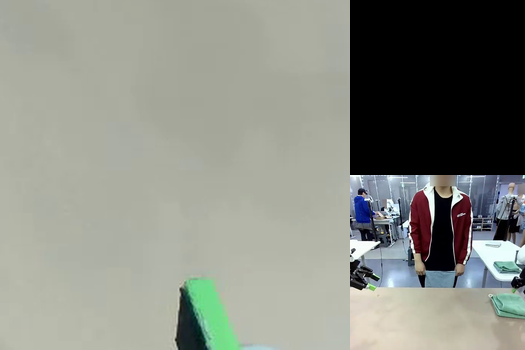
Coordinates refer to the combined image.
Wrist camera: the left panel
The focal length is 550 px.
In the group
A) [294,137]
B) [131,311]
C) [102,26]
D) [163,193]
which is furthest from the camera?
[102,26]

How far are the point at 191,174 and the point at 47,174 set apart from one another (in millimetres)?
108

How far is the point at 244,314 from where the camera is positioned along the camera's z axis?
1.225ft

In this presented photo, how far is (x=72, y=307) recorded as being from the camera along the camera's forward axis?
14.27 inches

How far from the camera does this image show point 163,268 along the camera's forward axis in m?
0.383

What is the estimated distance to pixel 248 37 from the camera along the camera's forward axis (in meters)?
0.489

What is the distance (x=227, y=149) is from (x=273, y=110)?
0.057 meters

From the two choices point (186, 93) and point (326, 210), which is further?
point (186, 93)

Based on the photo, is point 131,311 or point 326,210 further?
point 326,210

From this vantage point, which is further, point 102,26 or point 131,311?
point 102,26

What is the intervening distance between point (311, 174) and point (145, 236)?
141 millimetres

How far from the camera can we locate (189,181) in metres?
0.416

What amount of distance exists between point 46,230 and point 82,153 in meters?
0.069

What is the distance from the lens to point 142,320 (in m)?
0.364

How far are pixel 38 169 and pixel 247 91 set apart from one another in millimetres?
184

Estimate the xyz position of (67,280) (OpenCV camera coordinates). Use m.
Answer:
(-0.072, 0.073, 0.371)

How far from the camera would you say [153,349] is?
0.356 m

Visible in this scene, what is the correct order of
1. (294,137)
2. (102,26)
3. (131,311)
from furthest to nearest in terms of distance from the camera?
1. (102,26)
2. (294,137)
3. (131,311)

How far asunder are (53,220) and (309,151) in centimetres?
20.8

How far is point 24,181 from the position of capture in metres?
0.401

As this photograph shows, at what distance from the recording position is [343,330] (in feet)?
1.229

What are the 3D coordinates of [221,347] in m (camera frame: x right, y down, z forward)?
(0.011, 0.037, 0.117)

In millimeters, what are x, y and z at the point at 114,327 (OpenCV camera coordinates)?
(-38, 102, 360)
